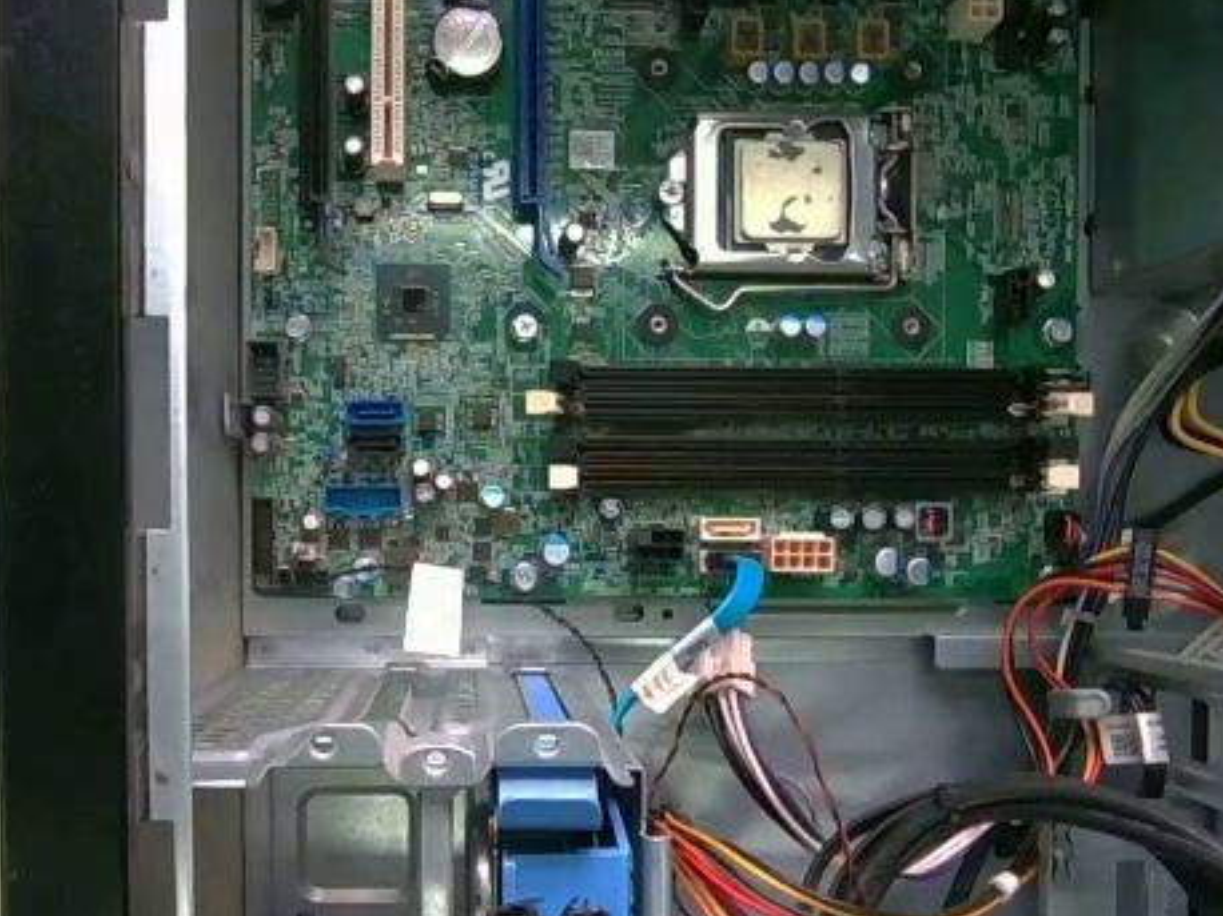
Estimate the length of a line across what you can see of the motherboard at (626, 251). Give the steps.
Physical size ≈ 24.6 cm
Opposite edges: (249, 251), (1077, 251)
Size in pixels = 1077 - 249 = 828 px
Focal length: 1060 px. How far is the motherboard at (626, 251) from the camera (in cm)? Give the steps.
Distance from the camera = focal length · physical size / size in pixels = 1060 · 24.6 / 828 = 31.5 cm
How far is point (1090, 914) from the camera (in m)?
0.274
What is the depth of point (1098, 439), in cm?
32.1
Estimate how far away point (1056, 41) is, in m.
0.306
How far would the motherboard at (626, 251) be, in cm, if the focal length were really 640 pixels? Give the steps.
Distance from the camera = focal length · physical size / size in pixels = 640 · 24.6 / 828 = 19.0 cm
